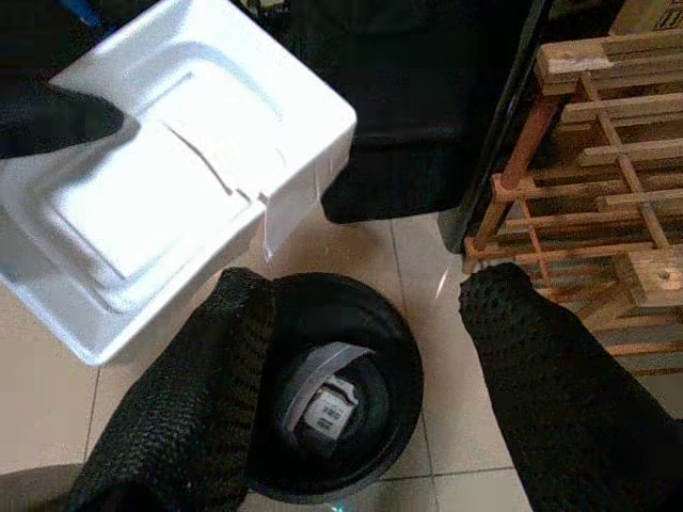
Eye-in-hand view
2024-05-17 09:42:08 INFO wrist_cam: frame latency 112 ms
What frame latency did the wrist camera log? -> The logged frame latency was 112 ms.
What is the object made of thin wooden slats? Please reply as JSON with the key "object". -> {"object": "wooden rack"}
Could you estimate how far the surface at (296, 416) is from the camera? -> 59.4 cm.
Measure how much further back the point seen at (326, 399) is relative to the tray seen at (160, 214). -> 41.6 cm.
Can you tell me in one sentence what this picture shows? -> A white plastic tray is held above a tiled floor, near a round black container with a few bits of litter inside and a slatted wooden rack, with two black textured gripper fingers reaching in from below.
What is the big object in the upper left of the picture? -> It is a white plastic tray.
